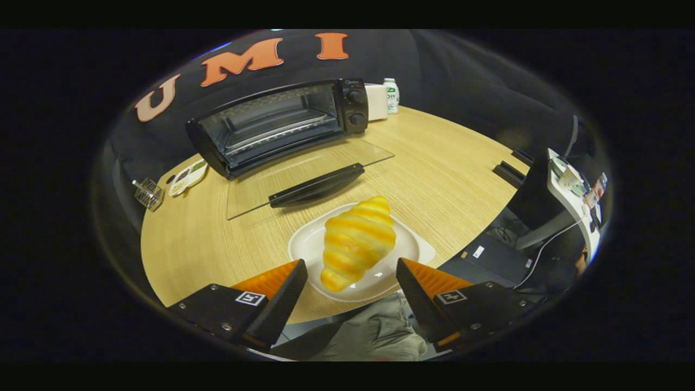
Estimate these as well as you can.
- Let me know the depth of the spot at (426, 147). Report lengths in cm. Just the number.
= 40
- Distance of the spot at (432, 193) relative to the wooden table at (445, 178) in cm? Just the number.
= 6
- Tell me the distance from the viewpoint to the wooden table at (445, 178). Report lengths in cm. Just the number.
= 32
- nearer the camera? the spot at (313, 138) or the spot at (432, 193)
= spot at (432, 193)
- Is the spot at (266, 182) farther from the camera than the spot at (423, 206)?
= Yep
